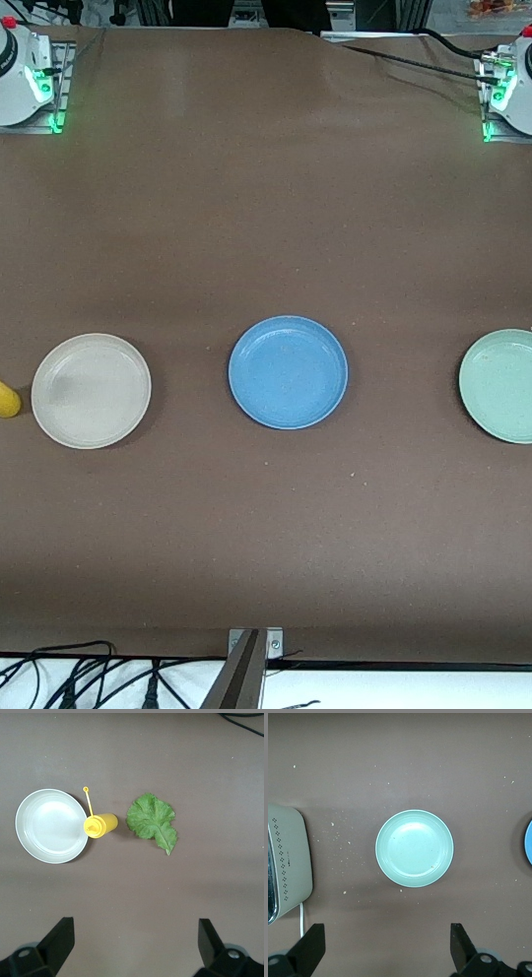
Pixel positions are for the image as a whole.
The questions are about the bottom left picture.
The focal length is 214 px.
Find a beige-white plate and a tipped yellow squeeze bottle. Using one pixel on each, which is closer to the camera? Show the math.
Beige-white plate: at (51, 826), depth ≈ 58.1 cm
Tipped yellow squeeze bottle: at (101, 825), depth ≈ 42.9 cm
Compare the depths: 42.9 < 58.1
Answer: tipped yellow squeeze bottle
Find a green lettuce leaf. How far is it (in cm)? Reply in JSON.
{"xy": [152, 820], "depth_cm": 56.1}
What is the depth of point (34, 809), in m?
0.569
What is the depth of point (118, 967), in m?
0.658
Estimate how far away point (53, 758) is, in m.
0.555
